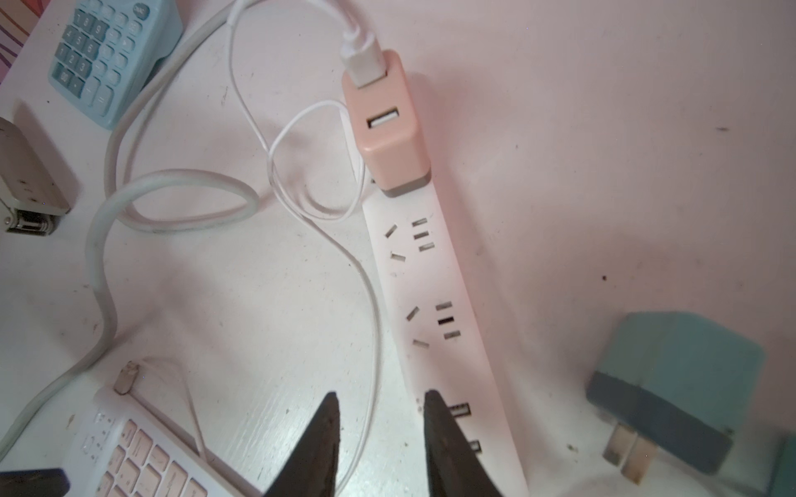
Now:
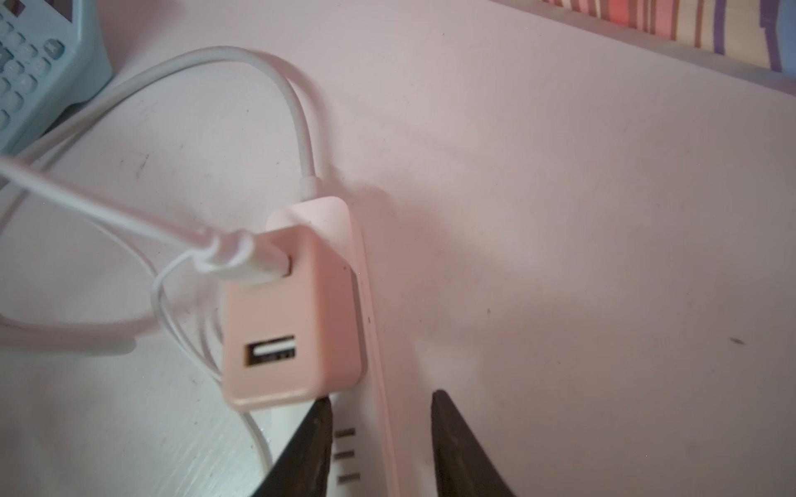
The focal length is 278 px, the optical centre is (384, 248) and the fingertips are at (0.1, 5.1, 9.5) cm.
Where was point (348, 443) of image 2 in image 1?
[426, 223]
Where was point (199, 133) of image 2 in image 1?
[264, 61]
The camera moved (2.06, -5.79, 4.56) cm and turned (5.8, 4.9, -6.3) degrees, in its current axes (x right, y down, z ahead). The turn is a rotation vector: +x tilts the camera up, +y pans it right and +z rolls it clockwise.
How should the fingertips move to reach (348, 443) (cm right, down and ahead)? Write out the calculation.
Same point in image 1: (426, 223)
Lens distortion: small, but non-square pixels can throw off triangulation
Depth by eye ≈ 9.4 cm
Right of the camera ≈ -1.2 cm
Down from the camera ≈ 6.2 cm
Offset = (right, down, depth) - fingertips = (-1.2, 6.2, 9.4) - (0.1, 5.1, 9.5) = (-1.3, 1.1, -0.1) cm
Would the fingertips close on that exact spot? yes
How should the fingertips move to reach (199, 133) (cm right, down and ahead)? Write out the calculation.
Same point in image 1: (264, 61)
Lens distortion: small
Without the rotation = (264, 61) rotated by (-5.8, -4.9, 6.3) degrees = (263, 81)
Disparity in x = 263 - 199 = 64 px
Pixels from centre = 263 - 384 = -121 px
Depth = (focal length × move right - pixels from centre × move ahead) / disparity = (278 × 2.06 - (-121) × 4.56) / 64 = (572.68 - (-551.76)) / 64 = 1124.44 / 64 = 17.6 cm
Right of the camera ≈ -11.8 cm
Down from the camera ≈ -6.8 cm
Offset = (right, down, depth) - fingertips = (-11.8, -6.8, 17.6) - (0.1, 5.1, 9.5) = (-11.9, -11.9, 8.1) cm
Would the fingertips close on that exact spot? no
